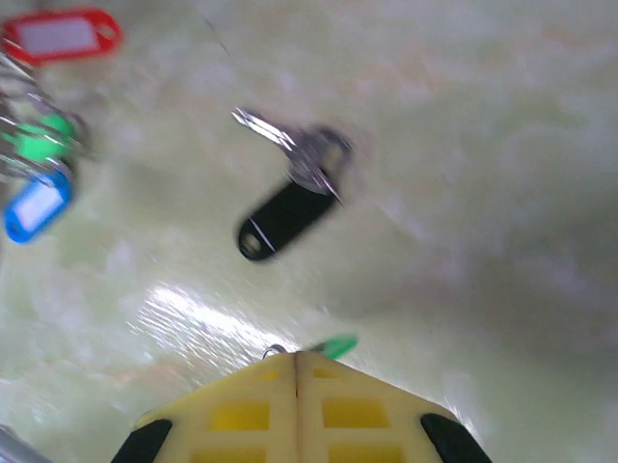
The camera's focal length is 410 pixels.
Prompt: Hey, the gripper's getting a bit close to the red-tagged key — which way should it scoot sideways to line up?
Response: Left.

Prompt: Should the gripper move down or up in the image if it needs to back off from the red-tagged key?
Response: Down.

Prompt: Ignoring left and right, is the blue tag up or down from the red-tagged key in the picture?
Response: Down.

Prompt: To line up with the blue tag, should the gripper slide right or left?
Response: Left.

